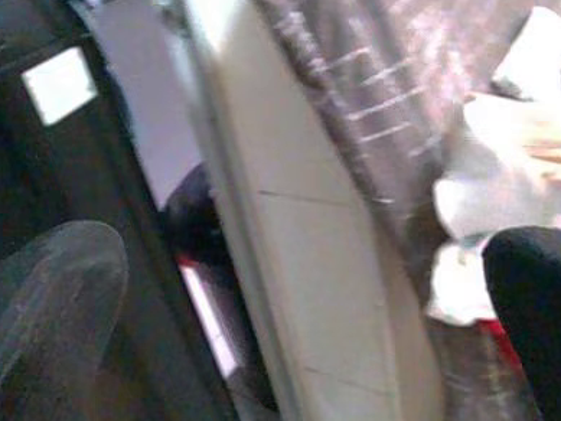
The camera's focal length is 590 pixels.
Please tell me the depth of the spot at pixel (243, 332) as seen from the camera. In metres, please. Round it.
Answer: 0.99 metres.
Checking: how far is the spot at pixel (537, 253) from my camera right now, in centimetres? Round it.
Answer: 9 centimetres.
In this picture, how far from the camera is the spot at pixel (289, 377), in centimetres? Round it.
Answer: 86 centimetres.
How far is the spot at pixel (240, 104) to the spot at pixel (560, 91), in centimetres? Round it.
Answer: 30 centimetres.
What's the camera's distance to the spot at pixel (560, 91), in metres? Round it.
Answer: 0.42 metres.
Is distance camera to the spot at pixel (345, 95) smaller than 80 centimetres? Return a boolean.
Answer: True
